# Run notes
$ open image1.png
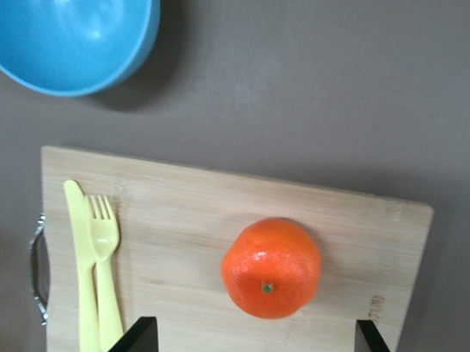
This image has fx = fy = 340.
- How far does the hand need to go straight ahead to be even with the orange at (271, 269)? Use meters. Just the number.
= 0.07
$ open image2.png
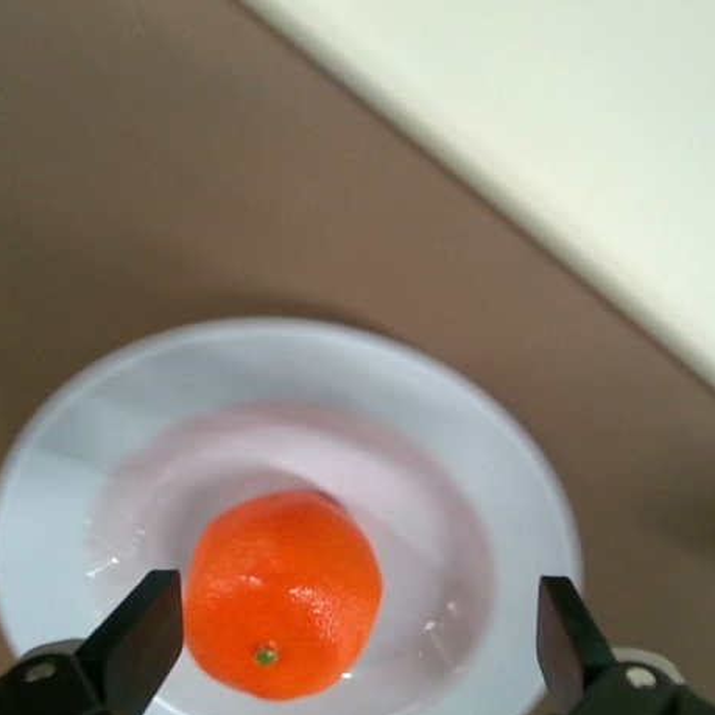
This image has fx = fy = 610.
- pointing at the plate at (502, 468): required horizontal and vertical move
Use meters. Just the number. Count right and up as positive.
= [+0.05, +0.03]
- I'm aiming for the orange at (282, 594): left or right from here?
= left
